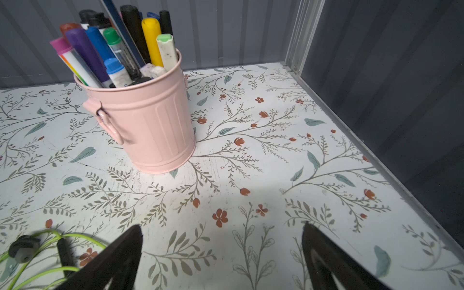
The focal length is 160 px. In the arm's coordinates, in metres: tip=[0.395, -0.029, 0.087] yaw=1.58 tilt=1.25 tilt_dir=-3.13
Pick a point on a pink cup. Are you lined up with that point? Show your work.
Pink cup: at (142, 113)
Going straight down, the gripper lands at: (224, 264)
Offset right in the image ≈ -0.070 m
Offset up in the image ≈ 0.080 m
Image right, in the arm's axes = (cos(yaw), sin(yaw)) = (cos(1.58), sin(1.58)) = (-0.009, 1.000)
Image up, in the arm's axes = (-sin(yaw), cos(yaw)) = (-1.000, -0.009)
Move = offset right × image right + offset up × image up = -0.070 × (-0.009, 1.000) + 0.080 × (-1.000, -0.009) = (-0.079, -0.071) m
Goal = tip + move = (0.395, -0.029) + (-0.079, -0.071) = (0.316, -0.100) m
Distance to move = √((-0.079)² + (-0.071)²) = 0.106 m
Lined up (within 0.02 m)? 0.106 ≥ 0.02, so no
